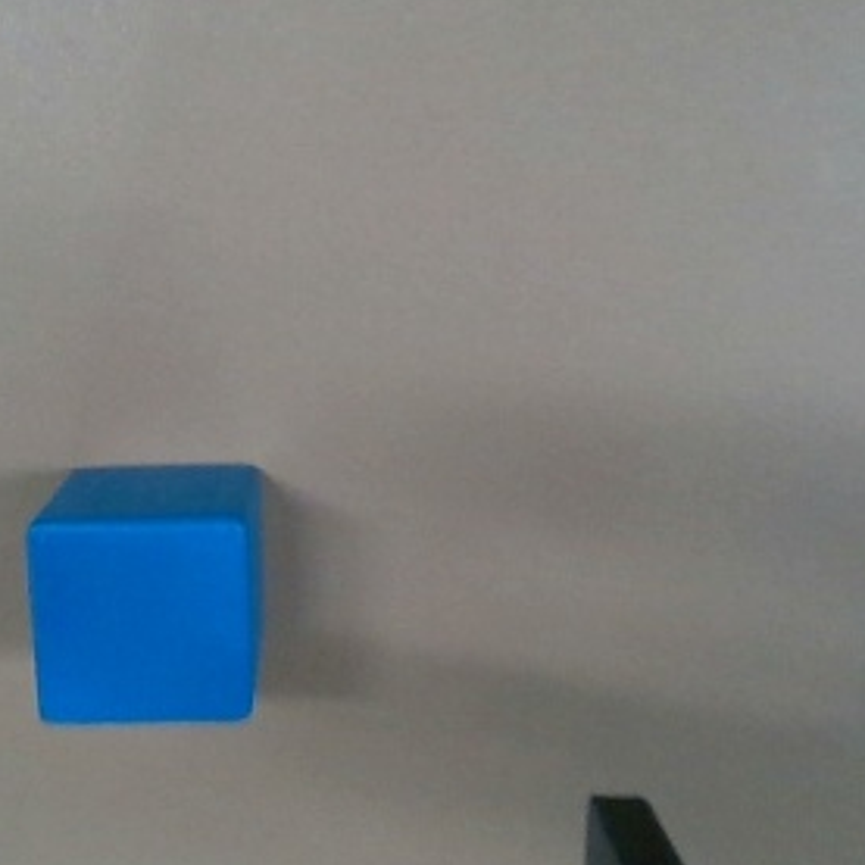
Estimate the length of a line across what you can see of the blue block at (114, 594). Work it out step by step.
Real span ≈ 5.0 cm
Opposite edges: (32, 594), (260, 594)
Apparent span = 260 - 32 = 228 px
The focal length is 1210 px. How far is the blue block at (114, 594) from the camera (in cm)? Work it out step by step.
Distance from the camera = focal length × real span / apparent span = 1210 × 5.0 / 228 = 26.5 cm
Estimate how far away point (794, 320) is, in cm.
29.8
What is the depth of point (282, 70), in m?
0.289
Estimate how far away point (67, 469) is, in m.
0.310
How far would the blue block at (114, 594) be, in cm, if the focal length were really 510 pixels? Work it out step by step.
Distance from the camera = focal length × real span / apparent span = 510 × 5.0 / 228 = 11.2 cm
